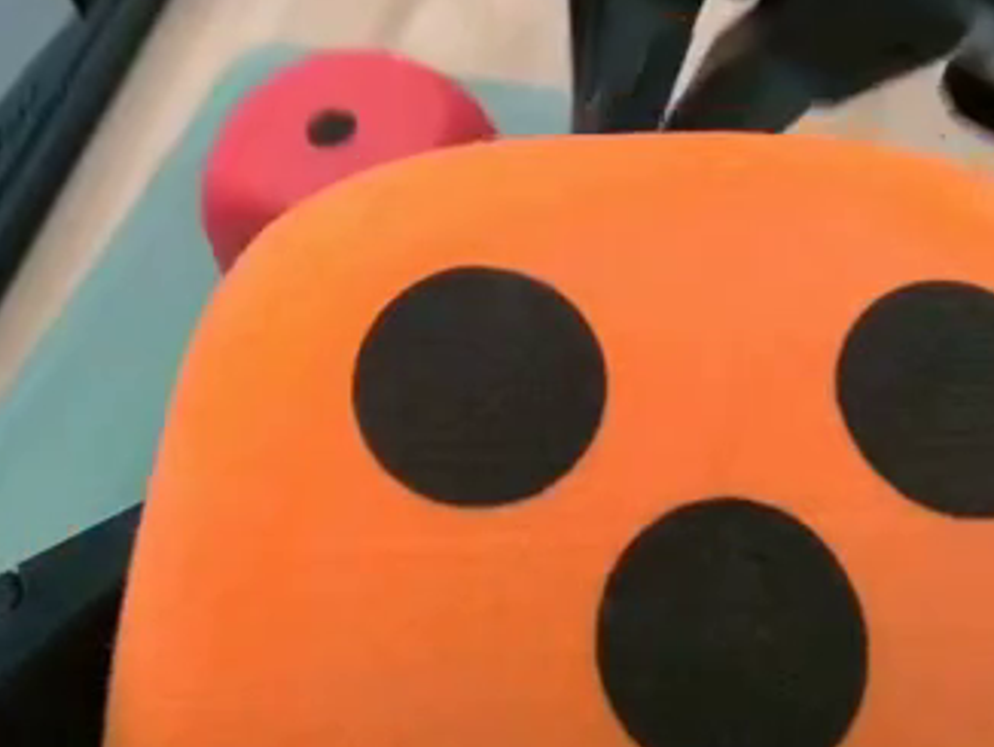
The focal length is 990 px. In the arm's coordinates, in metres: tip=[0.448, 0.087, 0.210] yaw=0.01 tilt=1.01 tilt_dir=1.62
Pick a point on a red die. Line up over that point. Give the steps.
Red die: at (318, 141)
Going straight down, the gripper lands at: (653, 475)
Offset right in the picture ~ -0.094 m
Offset up in the picture ~ 0.177 m
Picture right, in the arm's axes = (cos(yaw), sin(yaw)) = (cos(0.01), sin(0.01)) = (1.000, 0.010)
Picture up, in the arm's axes = (-sin(yaw), cos(yaw)) = (-0.010, 1.000)
Move = offset right * picture right + offset up * picture up = -0.094 * (1.000, 0.010) + 0.177 * (-0.010, 1.000) = (-0.096, 0.176) m
Target = tip + move = (0.448, 0.087) + (-0.096, 0.176) = (0.352, 0.263) m
Distance to move = sqrt((-0.096)**2 + 0.176**2) = 0.200 m
Lined up before the move (within 0.02 m)? 0.200 >= 0.02, so no
